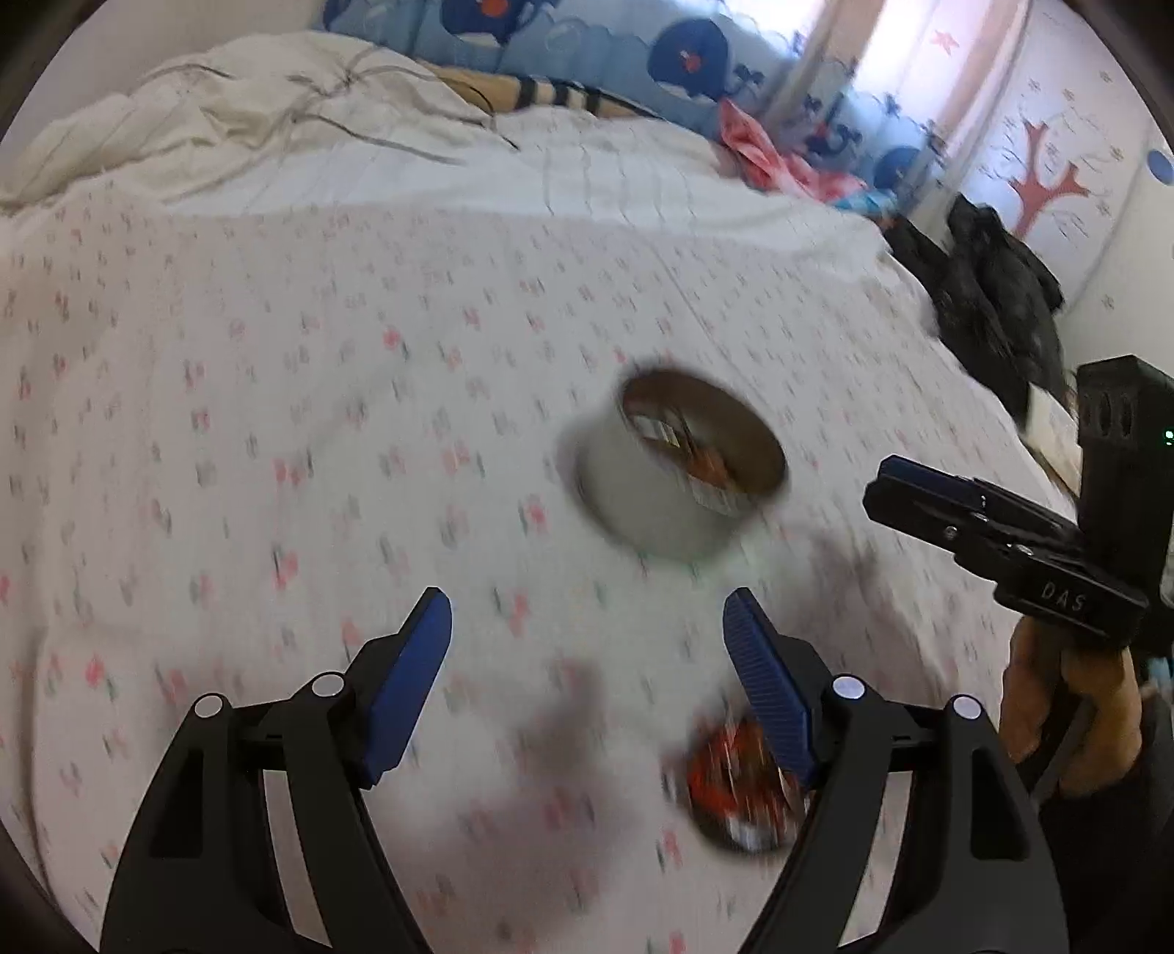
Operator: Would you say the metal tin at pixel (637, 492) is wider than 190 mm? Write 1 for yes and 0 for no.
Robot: 0
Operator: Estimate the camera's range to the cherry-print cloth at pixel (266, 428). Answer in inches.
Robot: Looks like 6.7 in.
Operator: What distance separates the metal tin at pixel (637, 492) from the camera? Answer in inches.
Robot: 7.3 in or so.
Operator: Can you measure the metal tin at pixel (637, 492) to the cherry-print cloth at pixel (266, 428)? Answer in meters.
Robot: roughly 0.171 m
